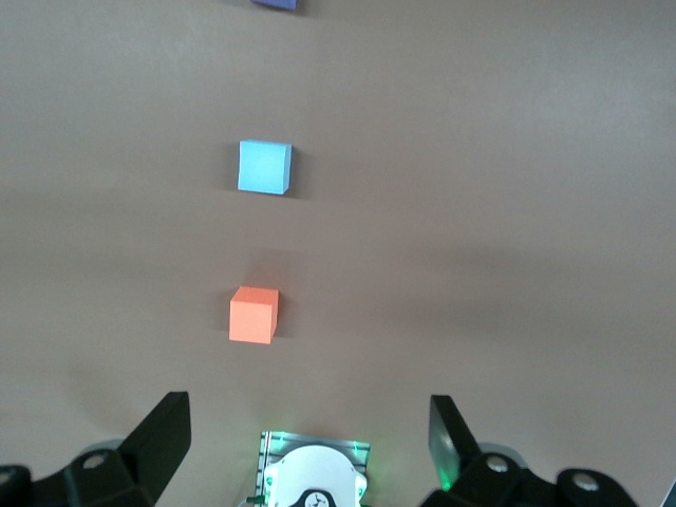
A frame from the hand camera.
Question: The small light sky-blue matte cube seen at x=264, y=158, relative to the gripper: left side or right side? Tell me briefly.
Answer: Pretty sure it's left.

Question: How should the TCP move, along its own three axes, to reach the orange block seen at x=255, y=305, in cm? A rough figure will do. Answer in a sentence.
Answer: It's 11 cm to the left, 6 cm down and 42 cm forward in the gripper's frame.

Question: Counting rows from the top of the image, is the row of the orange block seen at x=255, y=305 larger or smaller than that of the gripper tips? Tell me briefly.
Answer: The row number is smaller for the orange block seen at x=255, y=305.

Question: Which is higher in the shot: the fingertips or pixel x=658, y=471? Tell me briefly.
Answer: In the shot, the fingertips appear higher than pixel x=658, y=471.

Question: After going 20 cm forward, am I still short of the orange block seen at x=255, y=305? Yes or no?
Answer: Yes.

